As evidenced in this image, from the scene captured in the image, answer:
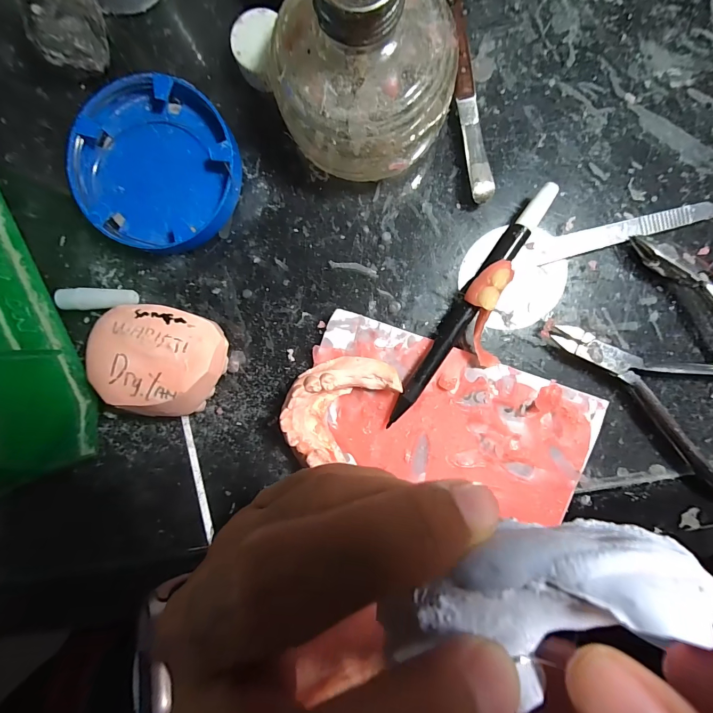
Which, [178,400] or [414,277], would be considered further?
[414,277]

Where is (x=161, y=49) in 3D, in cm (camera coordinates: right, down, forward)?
(-9.9, -15.6, 18.8)

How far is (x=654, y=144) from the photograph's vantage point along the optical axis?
0.18 meters

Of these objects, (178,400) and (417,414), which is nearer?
(178,400)

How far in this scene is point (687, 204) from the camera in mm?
177

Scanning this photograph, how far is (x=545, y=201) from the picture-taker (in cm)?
17.2

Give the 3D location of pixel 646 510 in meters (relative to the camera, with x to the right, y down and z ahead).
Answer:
(0.148, 0.078, 0.189)

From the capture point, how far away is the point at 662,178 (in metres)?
0.18

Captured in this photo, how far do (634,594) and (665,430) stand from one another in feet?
0.53

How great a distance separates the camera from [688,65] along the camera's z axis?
6.93 inches

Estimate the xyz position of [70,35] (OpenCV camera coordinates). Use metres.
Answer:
(-0.125, -0.140, 0.162)

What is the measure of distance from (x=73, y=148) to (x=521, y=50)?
0.724 feet

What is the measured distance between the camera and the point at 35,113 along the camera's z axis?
18.8 cm

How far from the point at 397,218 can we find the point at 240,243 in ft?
0.27

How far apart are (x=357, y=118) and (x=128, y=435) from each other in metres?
0.19

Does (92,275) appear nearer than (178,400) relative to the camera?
No

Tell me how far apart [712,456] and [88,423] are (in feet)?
1.02

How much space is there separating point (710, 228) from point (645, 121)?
60 millimetres

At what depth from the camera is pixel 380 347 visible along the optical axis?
0.611ft

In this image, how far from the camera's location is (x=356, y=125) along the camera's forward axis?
143 mm

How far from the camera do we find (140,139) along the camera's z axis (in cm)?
18.7
